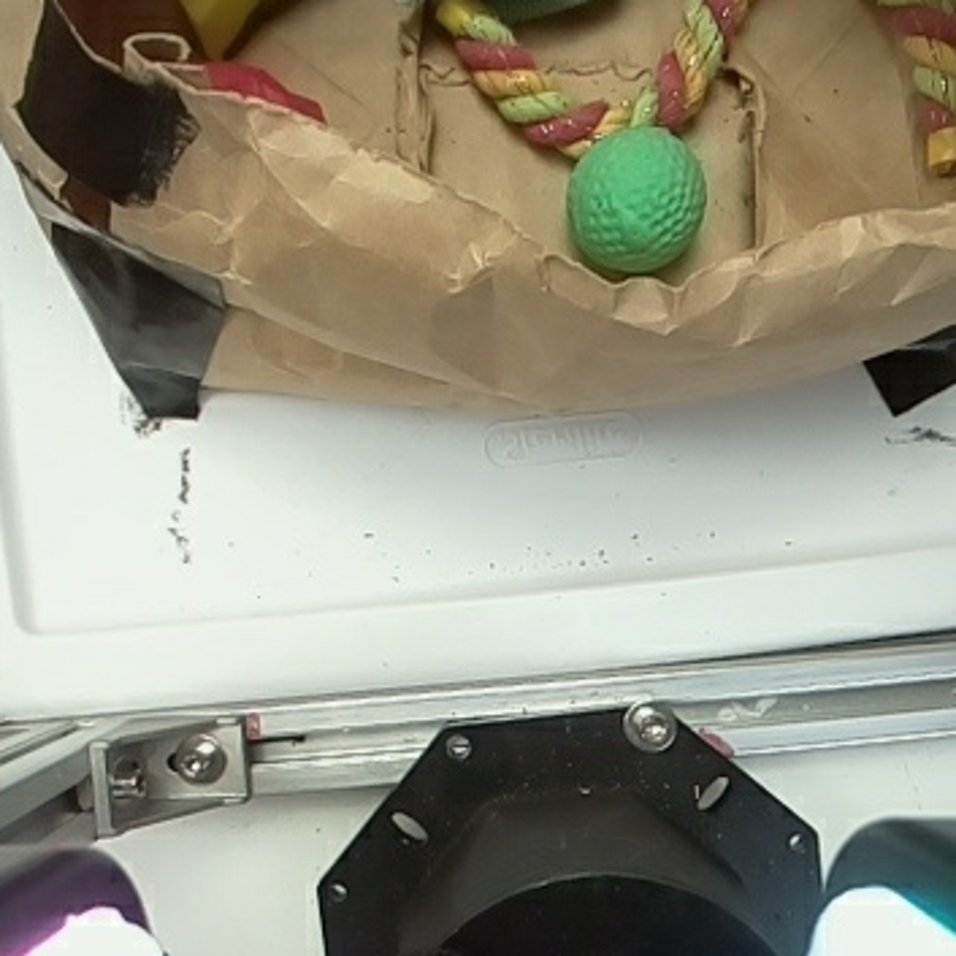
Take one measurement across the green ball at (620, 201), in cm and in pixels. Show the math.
Physical size ≈ 4.0 cm
Edges: (567, 201), (705, 201)
Apparent size = 705 − 567 = 138 px
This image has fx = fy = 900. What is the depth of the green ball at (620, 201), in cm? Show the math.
Distance = focal length × physical size ÷ apparent size = 900 × 4.0 ÷ 138 = 26.1 cm
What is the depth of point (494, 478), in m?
0.282
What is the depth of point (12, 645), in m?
0.289
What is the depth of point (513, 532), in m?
0.282
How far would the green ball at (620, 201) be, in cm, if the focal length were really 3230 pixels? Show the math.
Distance = focal length × physical size ÷ apparent size = 3230 × 4.0 ÷ 138 = 93.6 cm
